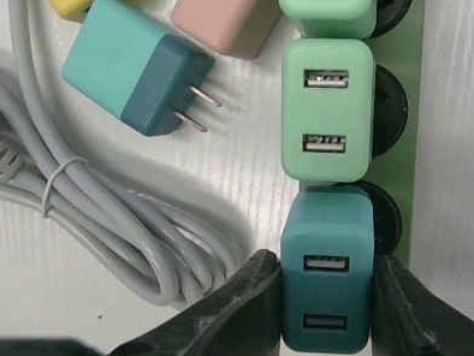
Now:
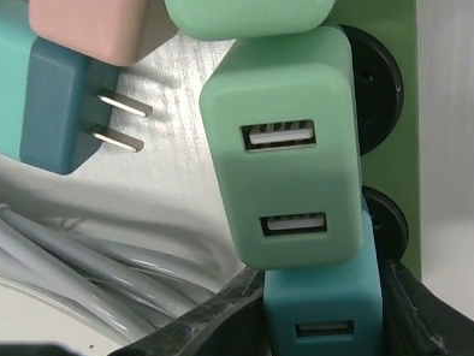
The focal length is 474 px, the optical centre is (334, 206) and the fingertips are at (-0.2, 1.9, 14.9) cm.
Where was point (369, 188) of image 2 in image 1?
[375, 185]
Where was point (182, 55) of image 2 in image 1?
[250, 79]
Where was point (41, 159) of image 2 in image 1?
[135, 120]
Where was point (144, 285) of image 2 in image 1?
[179, 240]
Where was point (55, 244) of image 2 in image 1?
[119, 192]
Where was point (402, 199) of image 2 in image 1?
[399, 198]
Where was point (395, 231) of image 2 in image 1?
[391, 224]
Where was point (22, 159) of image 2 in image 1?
[121, 118]
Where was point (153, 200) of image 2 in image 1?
[196, 185]
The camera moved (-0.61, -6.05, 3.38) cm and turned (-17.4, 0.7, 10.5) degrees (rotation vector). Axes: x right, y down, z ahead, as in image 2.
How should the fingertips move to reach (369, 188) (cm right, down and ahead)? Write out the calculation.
In image 1: (375, 185)
Lens distortion: small
Without the rotation = (375, 185) rotated by (17.4, -0.7, -10.5) degrees = (353, 28)
Shift in y = 28 - 188 = -160 px
Pixels from centre = 28 - 206 = -178 px
Depth = (focal length × move down - pixels from centre × move ahead) / shift = (474 × (-6.05) - (-178) × 3.38) / (-160) = (-2867.7 - (-601.64)) / (-160) = -2266.06 / (-160) = 14.2 cm
Right of the camera = (x - centre x) × depth / focal length = (369 - 334) × 14.2 / 474 = 1.0 cm
Down from the camera = (y - centre y) × depth / focal length = (188 - 206) × 14.2 / 474 = -0.5 cm
From the fingertips = (right, down, depth) - fingertips = (1.0, -0.5, 14.2) - (-0.2, 1.9, 14.9) = (1.2, -2.4, -0.7) cm
Between the fingers? no
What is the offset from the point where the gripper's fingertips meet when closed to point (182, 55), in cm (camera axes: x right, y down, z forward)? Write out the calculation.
In image 1: (250, 79)
Lens distortion: small
Without the rotation = (250, 79) rotated by (17.4, -0.7, -10.5) degrees = (193, -73)
Shift in y = -73 - 55 = -128 px
Pixels from centre = -73 - 206 = -279 px
Depth = (focal length × move down - pixels from centre × move ahead) / shift = (474 × (-6.05) - (-279) × 3.38) / (-128) = (-2867.7 - (-943.02)) / (-128) = -1924.68 / (-128) = 15.0 cm
Right of the camera = (x - centre x) × depth / focal length = (182 - 334) × 15.0 / 474 = -4.8 cm
Down from the camera = (y - centre y) × depth / focal length = (55 - 206) × 15.0 / 474 = -4.8 cm
From the fingertips = (right, down, depth) - fingertips = (-4.8, -4.8, 15.0) - (-0.2, 1.9, 14.9) = (-4.6, -6.7, 0.1) cm
Between the fingers? no
